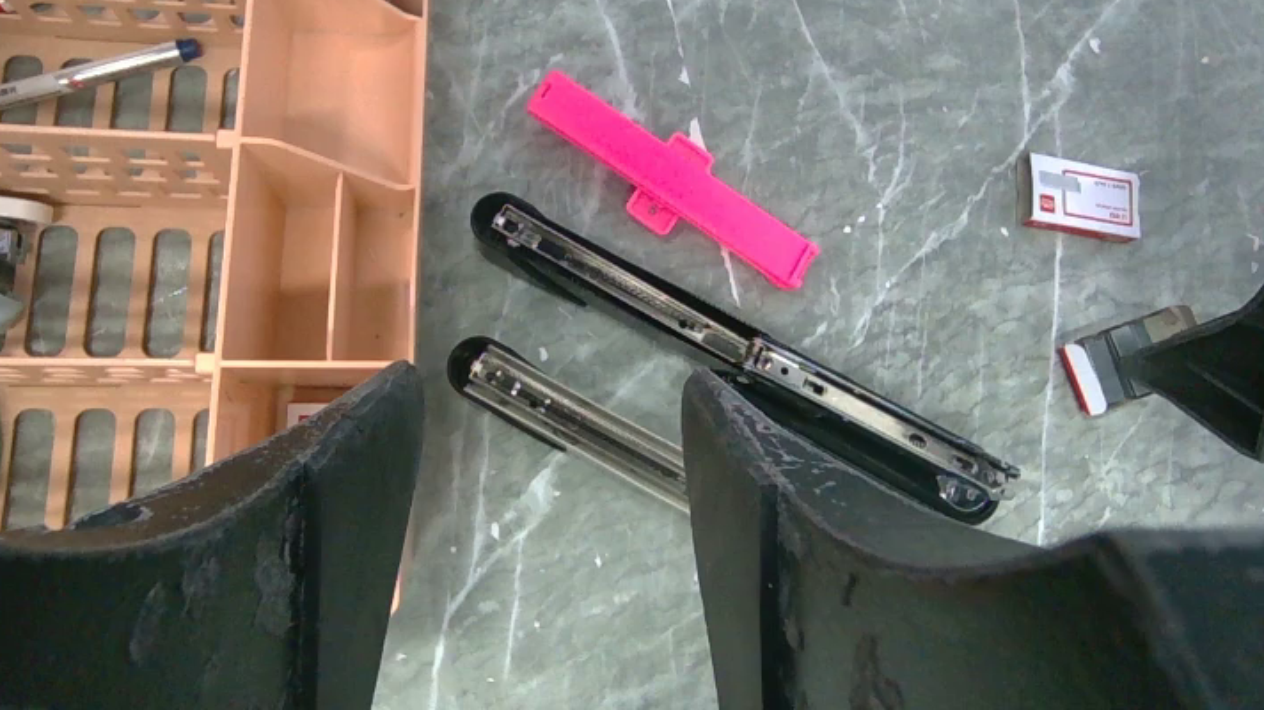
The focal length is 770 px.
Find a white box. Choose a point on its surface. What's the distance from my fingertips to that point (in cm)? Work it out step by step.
Where the fingertips would meet: at (550, 379), depth ~ 14.9 cm
White box: at (1078, 196), depth ~ 41.6 cm
Forward = object depth - fingertip depth = 41.6 - 14.9 = 26.7 cm
Right of the fingertips ~ 27.8 cm
Down from the fingertips ~ -6.8 cm
Total distance = sqrt(forward**2 + right**2 + down**2) = sqrt(26.7**2 + 27.8**2 + (-6.8)**2) = 39.1 cm
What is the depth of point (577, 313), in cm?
37.0
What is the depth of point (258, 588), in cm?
7.3
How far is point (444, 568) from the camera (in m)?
0.337
